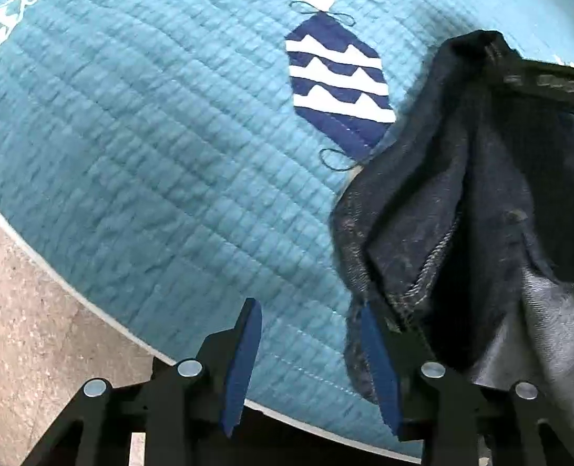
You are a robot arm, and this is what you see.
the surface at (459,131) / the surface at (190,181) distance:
17.7 centimeters
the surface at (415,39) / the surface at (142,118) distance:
21.3 centimeters
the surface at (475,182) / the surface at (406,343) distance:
14.7 centimeters
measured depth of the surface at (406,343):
8.6 centimeters
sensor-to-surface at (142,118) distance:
17.0 centimeters
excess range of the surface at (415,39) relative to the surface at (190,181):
3.9 centimeters
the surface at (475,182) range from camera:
18.4 centimeters
